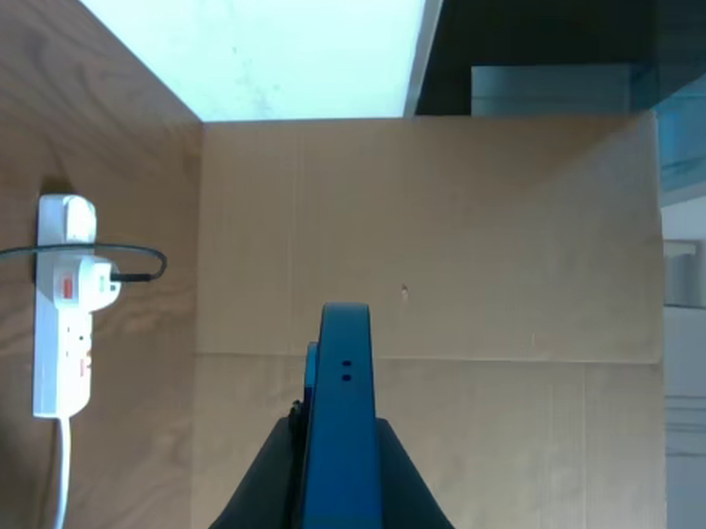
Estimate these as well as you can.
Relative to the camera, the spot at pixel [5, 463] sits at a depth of 17 inches.
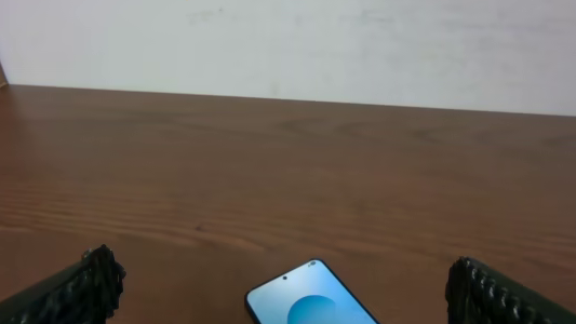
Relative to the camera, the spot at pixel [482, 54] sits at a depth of 22 inches.
